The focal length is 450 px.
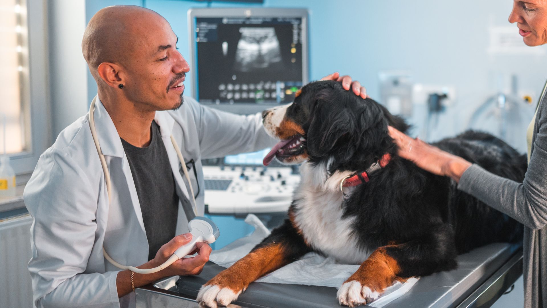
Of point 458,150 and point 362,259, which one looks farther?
point 458,150

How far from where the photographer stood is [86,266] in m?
1.37

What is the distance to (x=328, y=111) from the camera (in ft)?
4.30

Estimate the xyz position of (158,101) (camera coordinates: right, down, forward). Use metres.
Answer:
(-0.37, -0.17, 1.44)

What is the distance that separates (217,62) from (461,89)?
1.97 metres

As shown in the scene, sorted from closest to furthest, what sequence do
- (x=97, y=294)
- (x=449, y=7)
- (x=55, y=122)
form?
1. (x=97, y=294)
2. (x=55, y=122)
3. (x=449, y=7)

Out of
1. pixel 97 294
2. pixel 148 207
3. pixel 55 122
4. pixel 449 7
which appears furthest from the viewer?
pixel 449 7

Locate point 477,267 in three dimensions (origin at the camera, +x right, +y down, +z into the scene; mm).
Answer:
(577, 319, 1272)

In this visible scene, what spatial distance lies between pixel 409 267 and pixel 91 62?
1109 mm

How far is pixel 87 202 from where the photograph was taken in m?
1.29

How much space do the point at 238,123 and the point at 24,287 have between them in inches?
48.3

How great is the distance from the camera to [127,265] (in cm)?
139

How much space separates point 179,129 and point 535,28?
3.95 ft

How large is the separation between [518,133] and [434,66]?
0.79 m

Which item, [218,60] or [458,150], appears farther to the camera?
[218,60]

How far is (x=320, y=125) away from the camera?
132 centimetres

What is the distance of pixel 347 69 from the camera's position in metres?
3.80

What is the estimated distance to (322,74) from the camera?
3.93 metres

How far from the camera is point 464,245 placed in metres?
1.43

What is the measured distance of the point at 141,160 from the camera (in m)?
1.52

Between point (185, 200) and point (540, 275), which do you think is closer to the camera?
point (540, 275)

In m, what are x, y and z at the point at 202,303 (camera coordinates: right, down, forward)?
(-0.17, 0.35, 1.06)

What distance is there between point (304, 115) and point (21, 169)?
1667 mm
